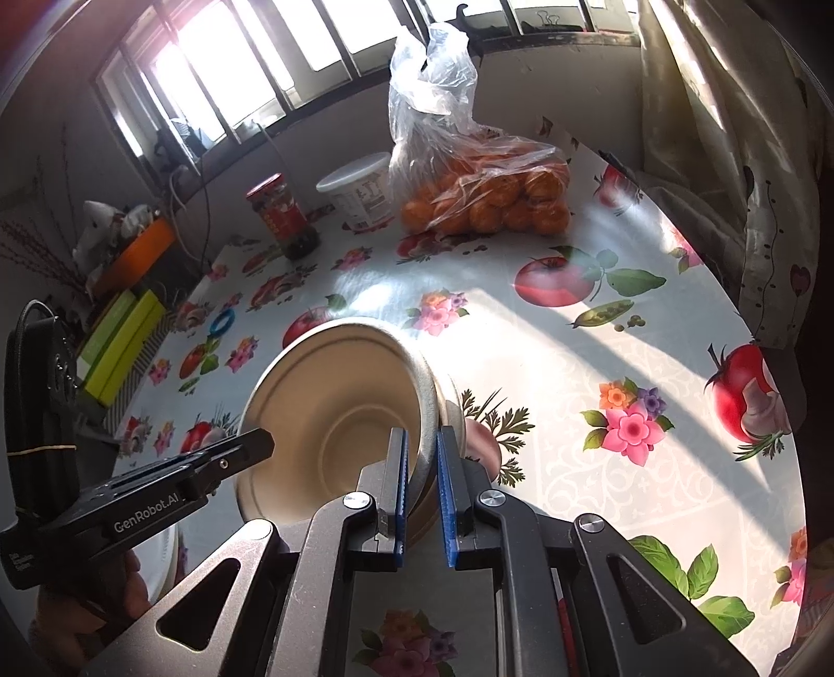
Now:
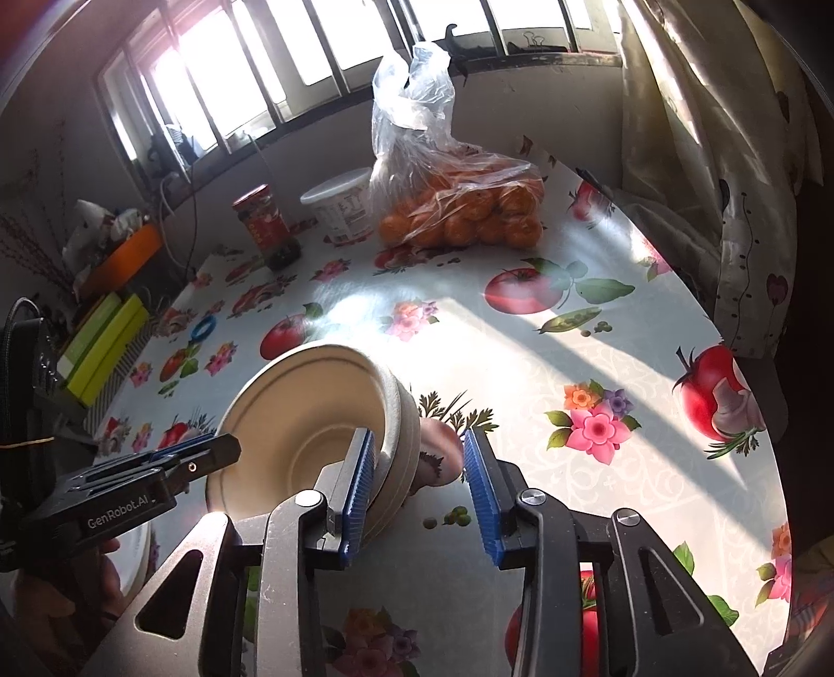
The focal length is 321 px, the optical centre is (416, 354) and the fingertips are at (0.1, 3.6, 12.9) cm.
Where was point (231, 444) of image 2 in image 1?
[264, 439]
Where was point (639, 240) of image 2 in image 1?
[669, 230]
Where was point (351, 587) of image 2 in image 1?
[389, 589]
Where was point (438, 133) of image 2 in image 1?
[460, 117]
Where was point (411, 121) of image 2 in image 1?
[433, 106]
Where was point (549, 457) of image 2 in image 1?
[585, 458]
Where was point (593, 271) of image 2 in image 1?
[623, 260]
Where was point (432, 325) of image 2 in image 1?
[462, 317]
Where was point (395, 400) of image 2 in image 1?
[430, 395]
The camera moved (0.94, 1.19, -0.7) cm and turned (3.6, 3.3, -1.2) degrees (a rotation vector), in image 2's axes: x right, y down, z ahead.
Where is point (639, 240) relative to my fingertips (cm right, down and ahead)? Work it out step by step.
Same point in image 1: (669, 230)
Lens distortion: too large to triangulate
Depth by eye ≈ 22.4 cm
Right of the camera ≈ 20.1 cm
Down from the camera ≈ -10.2 cm
Offset = (right, down, depth) - fingertips = (20.1, -10.2, 22.4) - (0.1, 3.6, 12.9) = (20.0, -13.8, 9.5) cm
Between the fingers? no
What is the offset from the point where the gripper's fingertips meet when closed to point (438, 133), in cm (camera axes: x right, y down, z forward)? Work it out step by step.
Same point in image 1: (460, 117)
Lens distortion: too large to triangulate
Depth by eye ≈ 23.4 cm
Right of the camera ≈ 1.9 cm
Down from the camera ≈ -19.5 cm
Offset = (right, down, depth) - fingertips = (1.9, -19.5, 23.4) - (0.1, 3.6, 12.9) = (1.8, -23.1, 10.5) cm
Between the fingers? no
